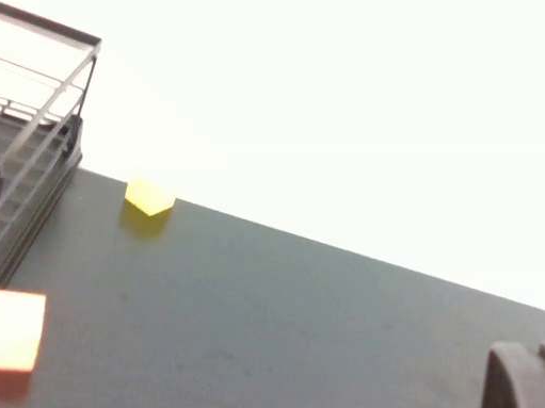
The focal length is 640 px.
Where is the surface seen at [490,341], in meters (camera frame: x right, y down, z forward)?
(0.221, 0.140, 0.656)

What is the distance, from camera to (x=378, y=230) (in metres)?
0.705

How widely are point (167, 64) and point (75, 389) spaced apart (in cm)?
31.5

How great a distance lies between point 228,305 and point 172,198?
0.459 feet

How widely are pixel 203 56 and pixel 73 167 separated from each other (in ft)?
0.548

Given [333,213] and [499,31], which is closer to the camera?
[499,31]

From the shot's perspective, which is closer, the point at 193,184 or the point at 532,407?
the point at 532,407

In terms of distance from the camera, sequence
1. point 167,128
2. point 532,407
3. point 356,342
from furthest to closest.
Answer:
point 167,128 > point 356,342 > point 532,407

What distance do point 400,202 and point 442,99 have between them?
0.120 m

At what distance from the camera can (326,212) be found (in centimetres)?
69.4

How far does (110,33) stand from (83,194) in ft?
0.494

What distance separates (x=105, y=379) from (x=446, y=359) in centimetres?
32.0

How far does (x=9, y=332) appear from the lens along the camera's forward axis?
0.409 meters

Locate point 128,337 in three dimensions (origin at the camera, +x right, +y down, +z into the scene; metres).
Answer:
(-0.108, 0.100, 0.486)

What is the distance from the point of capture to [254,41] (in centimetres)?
59.8

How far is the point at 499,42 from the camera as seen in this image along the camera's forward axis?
59.3 centimetres

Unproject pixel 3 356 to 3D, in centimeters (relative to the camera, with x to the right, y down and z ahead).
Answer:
(-17.3, 9.8, 41.8)

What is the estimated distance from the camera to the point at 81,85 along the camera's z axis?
2.064ft

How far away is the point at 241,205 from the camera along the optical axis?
0.691 metres

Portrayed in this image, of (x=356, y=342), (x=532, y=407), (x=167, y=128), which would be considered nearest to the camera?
(x=532, y=407)

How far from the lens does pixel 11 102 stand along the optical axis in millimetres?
646

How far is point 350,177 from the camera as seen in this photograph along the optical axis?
67.1 cm

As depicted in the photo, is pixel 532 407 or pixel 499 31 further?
pixel 499 31
